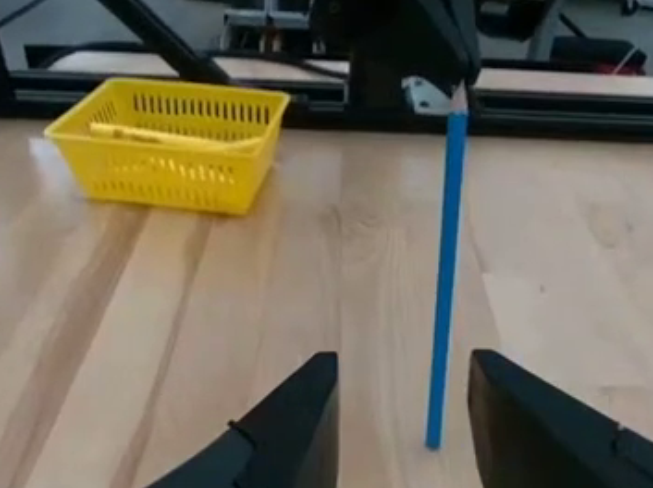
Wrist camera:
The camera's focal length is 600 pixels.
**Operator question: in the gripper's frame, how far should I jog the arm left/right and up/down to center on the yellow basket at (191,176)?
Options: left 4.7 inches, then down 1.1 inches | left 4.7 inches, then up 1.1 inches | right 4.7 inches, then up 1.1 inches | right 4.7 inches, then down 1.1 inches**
left 4.7 inches, then down 1.1 inches

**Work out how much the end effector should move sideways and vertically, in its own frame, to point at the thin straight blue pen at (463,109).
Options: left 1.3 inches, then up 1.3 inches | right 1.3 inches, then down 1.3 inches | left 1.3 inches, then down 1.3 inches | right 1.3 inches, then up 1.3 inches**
right 1.3 inches, then up 1.3 inches

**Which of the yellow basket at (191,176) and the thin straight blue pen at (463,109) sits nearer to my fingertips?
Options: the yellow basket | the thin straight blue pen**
the thin straight blue pen

